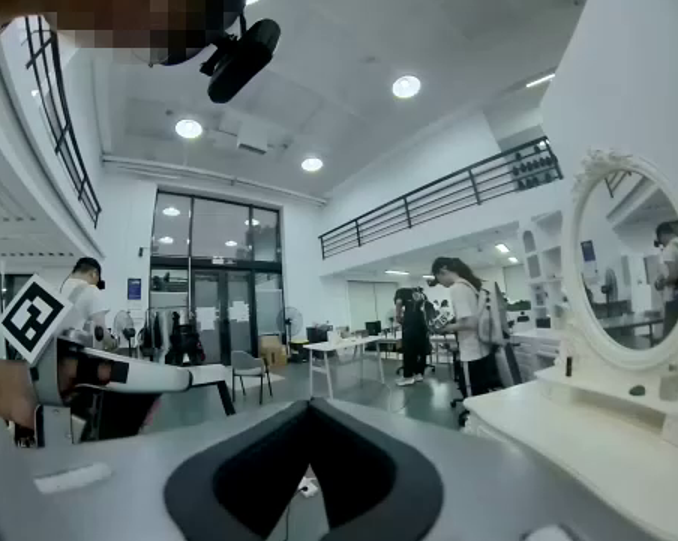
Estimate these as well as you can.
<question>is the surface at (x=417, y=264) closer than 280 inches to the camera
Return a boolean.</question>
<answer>True</answer>
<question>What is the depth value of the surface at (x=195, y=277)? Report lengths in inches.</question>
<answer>173.4</answer>
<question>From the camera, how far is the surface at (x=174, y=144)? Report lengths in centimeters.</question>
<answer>376.4</answer>
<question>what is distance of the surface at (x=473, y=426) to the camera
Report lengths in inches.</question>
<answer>29.5</answer>
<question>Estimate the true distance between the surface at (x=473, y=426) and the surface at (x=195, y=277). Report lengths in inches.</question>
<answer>205.9</answer>
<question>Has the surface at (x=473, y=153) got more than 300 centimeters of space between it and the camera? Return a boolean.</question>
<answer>True</answer>
